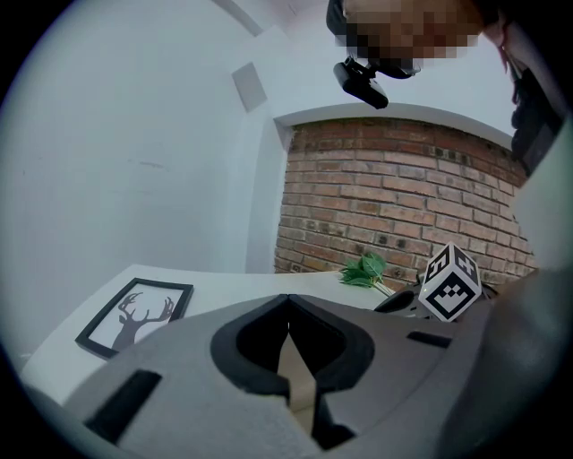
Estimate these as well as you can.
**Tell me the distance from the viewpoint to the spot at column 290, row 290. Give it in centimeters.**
32.9 cm.

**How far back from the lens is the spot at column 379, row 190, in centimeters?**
48.3 cm.

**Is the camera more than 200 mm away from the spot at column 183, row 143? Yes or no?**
Yes.

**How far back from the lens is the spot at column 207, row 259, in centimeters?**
57.3 cm.

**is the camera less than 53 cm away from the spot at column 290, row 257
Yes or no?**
No.

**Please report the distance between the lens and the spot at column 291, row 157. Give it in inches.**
27.2 in.

